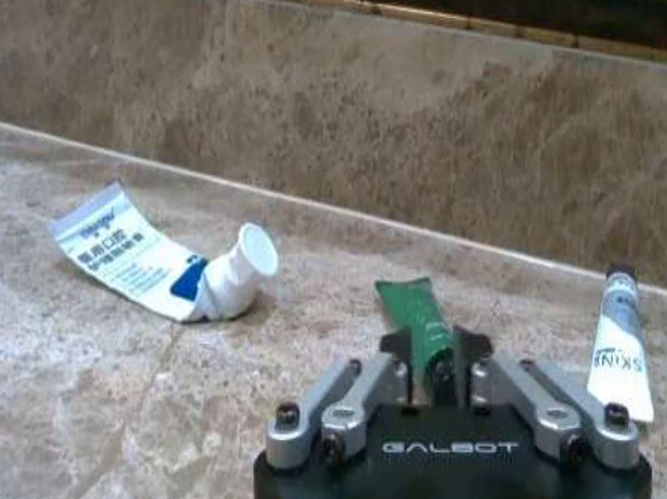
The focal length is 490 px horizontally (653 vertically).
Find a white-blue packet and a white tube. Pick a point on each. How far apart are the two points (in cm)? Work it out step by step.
White-blue packet: at (148, 257), depth ≈ 32.2 cm
White tube: at (619, 339), depth ≈ 28.3 cm
Difference in the image plane ≈ 29.4 cm
Depth difference = 32.2 - 28.3 = 3.9 cm
Straight-line distance = √(difference in the image plane² + depth difference²) = √(29.4² + 3.9²) = 29.7 cm
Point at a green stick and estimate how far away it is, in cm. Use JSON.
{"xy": [412, 305], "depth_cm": 30.1}
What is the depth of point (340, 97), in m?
0.390
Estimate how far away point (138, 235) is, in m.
0.333
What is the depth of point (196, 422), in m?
0.228
